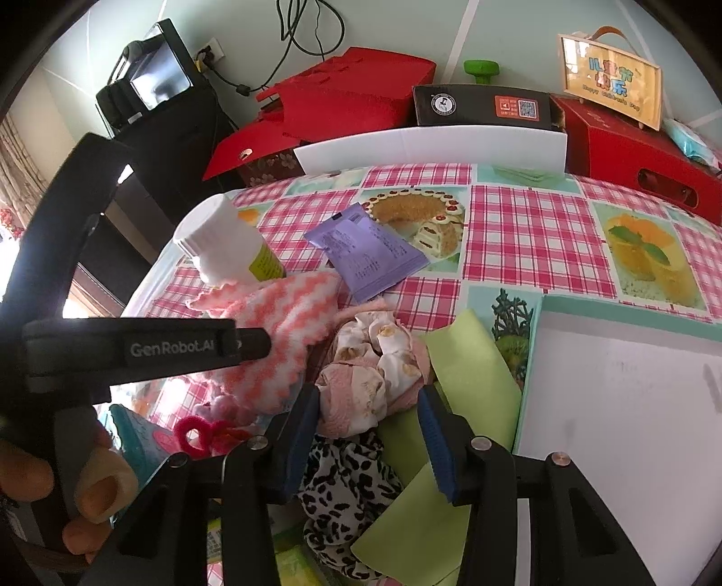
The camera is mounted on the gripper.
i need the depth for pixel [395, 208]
0.255 meters
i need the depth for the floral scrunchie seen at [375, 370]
0.127 meters
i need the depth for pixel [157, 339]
0.065 meters
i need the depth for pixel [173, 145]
0.459 meters
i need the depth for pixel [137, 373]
0.058 meters
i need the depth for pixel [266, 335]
0.148 meters
